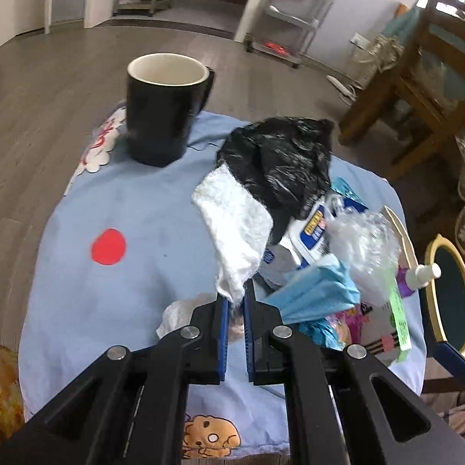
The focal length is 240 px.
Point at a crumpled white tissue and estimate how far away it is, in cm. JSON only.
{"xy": [237, 225], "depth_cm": 10.3}
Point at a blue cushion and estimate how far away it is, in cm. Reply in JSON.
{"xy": [124, 286], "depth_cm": 18.9}
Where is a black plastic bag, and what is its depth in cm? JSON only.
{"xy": [280, 171], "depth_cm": 24.6}
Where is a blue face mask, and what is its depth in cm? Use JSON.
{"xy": [315, 289], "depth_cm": 17.8}
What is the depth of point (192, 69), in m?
0.204
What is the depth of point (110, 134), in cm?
25.5
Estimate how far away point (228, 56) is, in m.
1.015
